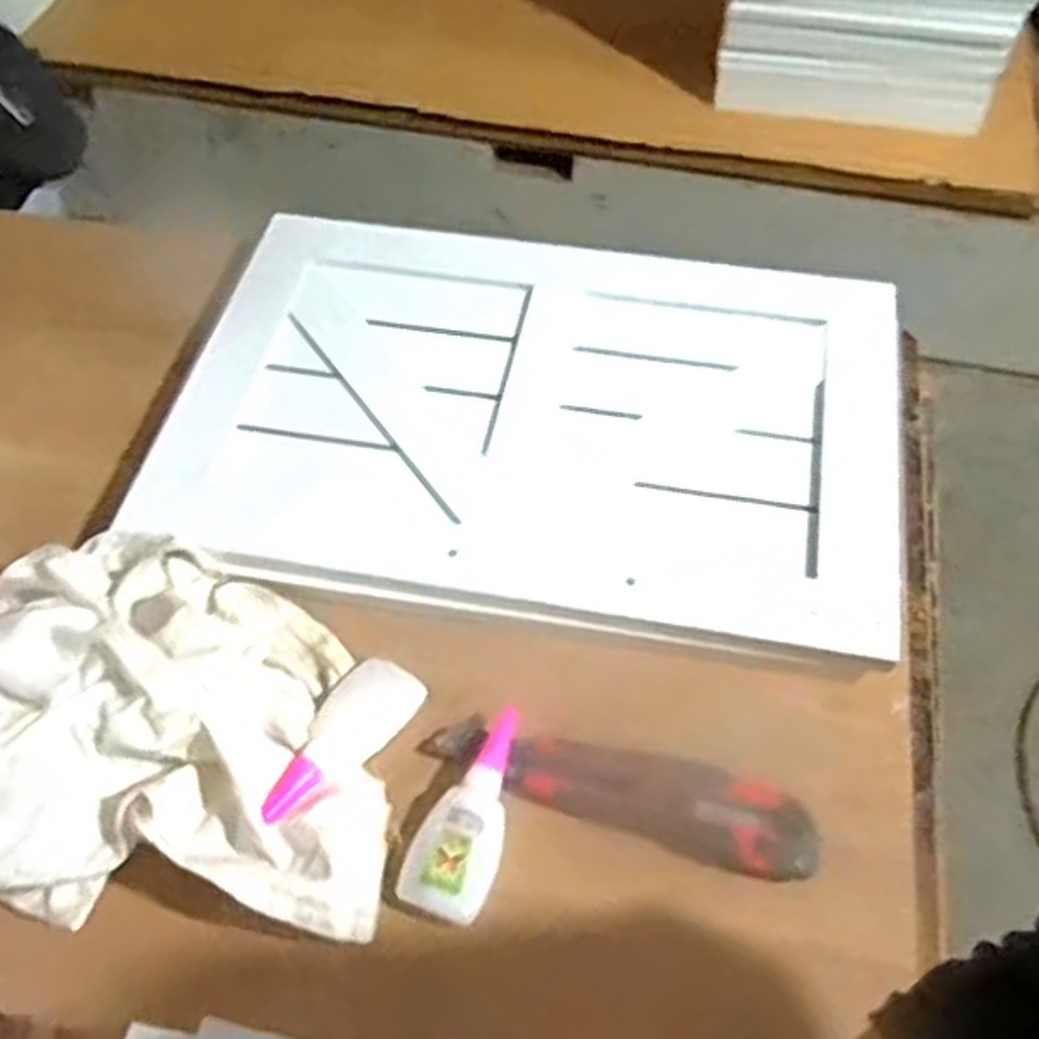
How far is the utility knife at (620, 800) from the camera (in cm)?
48.2
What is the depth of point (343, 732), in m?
0.483
